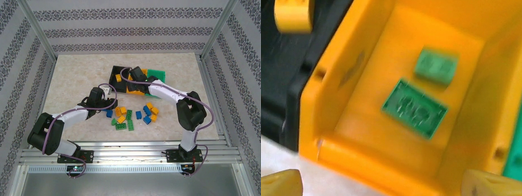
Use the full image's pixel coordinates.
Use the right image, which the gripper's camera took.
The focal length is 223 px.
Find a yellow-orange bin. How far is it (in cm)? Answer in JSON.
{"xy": [375, 165], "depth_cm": 15.5}
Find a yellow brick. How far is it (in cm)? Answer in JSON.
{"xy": [295, 0], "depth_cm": 20.6}
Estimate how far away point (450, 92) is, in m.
0.210
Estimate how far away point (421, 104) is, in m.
0.186
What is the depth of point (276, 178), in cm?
8.1
